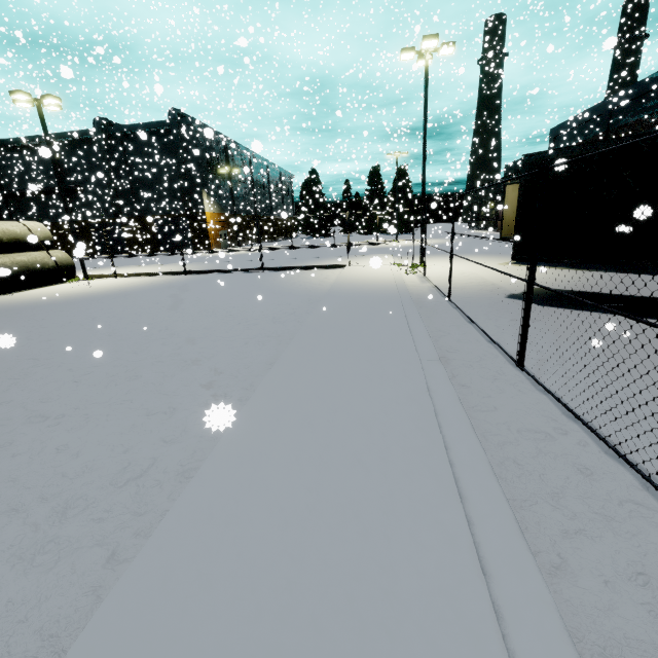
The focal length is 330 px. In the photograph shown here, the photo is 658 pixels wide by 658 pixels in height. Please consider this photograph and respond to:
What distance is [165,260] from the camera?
1379 inches

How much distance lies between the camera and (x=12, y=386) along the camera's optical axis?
5.96 metres

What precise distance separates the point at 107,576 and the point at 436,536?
249 centimetres

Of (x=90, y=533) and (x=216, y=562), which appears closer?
(x=216, y=562)

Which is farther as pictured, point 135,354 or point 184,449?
point 135,354

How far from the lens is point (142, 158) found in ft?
140

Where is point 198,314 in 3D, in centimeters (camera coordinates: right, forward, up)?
(-413, 1045, 47)

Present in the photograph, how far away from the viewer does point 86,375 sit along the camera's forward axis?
6207mm

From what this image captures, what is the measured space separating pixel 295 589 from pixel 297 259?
77.4 ft

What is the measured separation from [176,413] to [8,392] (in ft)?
11.7

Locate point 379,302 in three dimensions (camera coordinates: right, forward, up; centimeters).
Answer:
(152, 983, 78)

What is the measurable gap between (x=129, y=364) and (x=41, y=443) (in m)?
2.59

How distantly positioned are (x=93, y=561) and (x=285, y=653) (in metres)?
1.79

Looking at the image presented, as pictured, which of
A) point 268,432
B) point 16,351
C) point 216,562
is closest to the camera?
point 216,562

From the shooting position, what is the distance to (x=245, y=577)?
7.43 ft

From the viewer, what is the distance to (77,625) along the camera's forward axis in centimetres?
218

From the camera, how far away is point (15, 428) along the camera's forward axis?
4.57 metres

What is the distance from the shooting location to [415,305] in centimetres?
982

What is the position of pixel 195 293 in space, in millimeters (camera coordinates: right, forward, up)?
(-5694, 14070, 1517)

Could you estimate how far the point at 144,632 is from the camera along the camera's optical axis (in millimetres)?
1983

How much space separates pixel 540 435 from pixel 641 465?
85cm

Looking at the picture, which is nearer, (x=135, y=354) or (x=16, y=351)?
(x=135, y=354)

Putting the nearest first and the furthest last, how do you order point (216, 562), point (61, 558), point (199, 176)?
point (216, 562) → point (61, 558) → point (199, 176)
